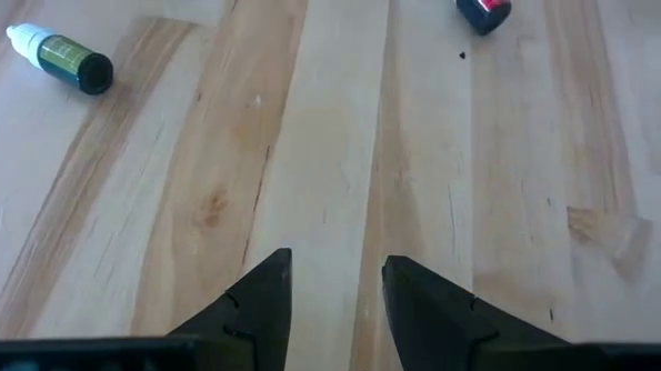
[request] Distance of the white cap from the lens?
A: 8.5cm
B: 16.5cm
[reply] B: 16.5cm
[request] Which one, up or down in the camera frame, makes the tool point straight at the white cap?
A: up
B: down
[reply] A: up
[request] How far do I shift left or right to line up with the white cap?
A: right: 14.1cm
B: left: 14.1cm
[reply] B: left: 14.1cm
